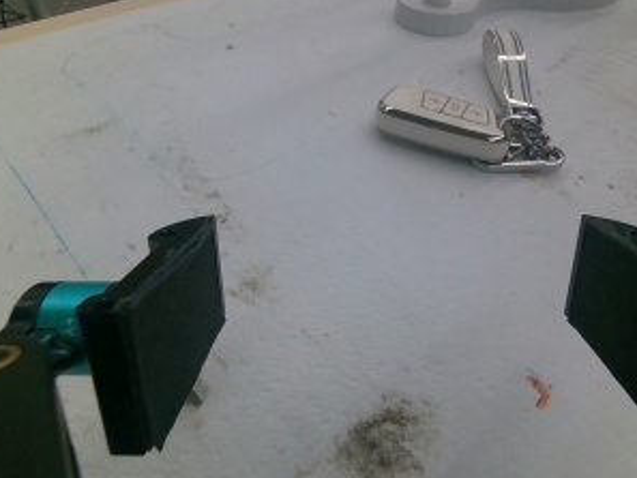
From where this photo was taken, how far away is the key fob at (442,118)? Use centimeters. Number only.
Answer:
21.9
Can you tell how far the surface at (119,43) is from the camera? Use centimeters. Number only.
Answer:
31.3
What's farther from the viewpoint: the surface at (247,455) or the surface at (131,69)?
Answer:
surface at (131,69)
